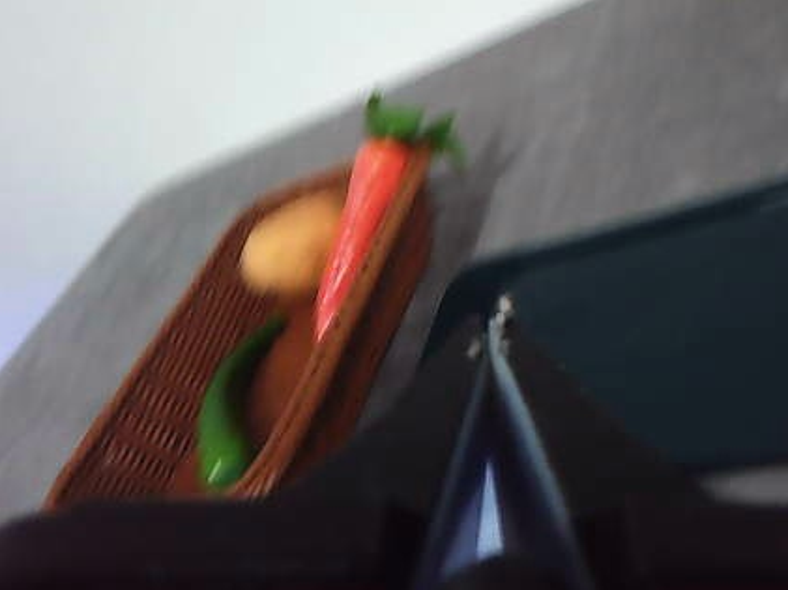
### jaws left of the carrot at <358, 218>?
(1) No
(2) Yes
(1) No

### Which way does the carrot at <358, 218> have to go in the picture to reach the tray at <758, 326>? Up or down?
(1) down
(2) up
(1) down

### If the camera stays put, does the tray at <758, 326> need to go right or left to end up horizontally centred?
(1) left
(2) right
(1) left

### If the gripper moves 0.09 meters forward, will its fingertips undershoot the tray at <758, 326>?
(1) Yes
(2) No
(1) Yes

